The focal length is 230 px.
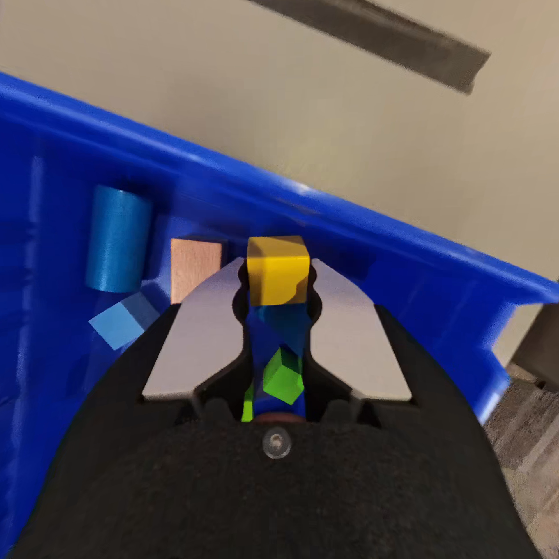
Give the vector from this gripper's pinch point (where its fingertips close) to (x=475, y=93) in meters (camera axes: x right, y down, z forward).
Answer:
(0.129, -0.112, 0.010)

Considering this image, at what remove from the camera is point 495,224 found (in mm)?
176

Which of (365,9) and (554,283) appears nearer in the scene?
(554,283)

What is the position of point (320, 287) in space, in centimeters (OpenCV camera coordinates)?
(1.8, 0.4, 10.2)

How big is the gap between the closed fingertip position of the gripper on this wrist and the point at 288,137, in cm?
8.5

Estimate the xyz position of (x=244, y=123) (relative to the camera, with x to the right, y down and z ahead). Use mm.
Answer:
(-23, -100, 151)

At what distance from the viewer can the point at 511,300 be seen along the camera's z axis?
8.8 cm

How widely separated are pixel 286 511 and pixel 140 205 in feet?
0.49

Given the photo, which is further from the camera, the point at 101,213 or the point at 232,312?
the point at 101,213

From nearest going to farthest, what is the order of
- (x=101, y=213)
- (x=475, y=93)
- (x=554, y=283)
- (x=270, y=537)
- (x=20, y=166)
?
1. (x=270, y=537)
2. (x=554, y=283)
3. (x=20, y=166)
4. (x=101, y=213)
5. (x=475, y=93)

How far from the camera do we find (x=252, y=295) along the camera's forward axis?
12.3cm

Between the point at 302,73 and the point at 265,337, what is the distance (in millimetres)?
181

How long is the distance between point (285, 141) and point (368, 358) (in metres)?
0.14

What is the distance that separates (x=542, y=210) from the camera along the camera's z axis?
0.574ft

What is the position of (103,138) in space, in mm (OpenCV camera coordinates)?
(-52, -42, 69)

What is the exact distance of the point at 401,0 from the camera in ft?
0.46

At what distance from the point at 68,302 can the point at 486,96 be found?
0.974 feet

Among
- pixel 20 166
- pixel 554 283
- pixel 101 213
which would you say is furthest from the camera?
pixel 101 213

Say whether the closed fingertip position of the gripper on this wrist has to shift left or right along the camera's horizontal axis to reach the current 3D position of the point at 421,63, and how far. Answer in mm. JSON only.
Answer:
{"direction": "right", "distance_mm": 90}

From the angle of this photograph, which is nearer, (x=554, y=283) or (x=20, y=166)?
(x=554, y=283)

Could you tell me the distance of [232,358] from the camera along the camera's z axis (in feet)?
0.23

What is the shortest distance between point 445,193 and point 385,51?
0.10 meters

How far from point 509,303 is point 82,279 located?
8.68 inches

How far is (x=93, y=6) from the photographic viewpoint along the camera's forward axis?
13.2 cm

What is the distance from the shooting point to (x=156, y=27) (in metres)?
0.14

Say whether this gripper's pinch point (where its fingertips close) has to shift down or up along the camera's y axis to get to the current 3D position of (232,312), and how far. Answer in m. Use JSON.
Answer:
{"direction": "down", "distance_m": 0.022}

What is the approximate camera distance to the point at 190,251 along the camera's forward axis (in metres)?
0.14
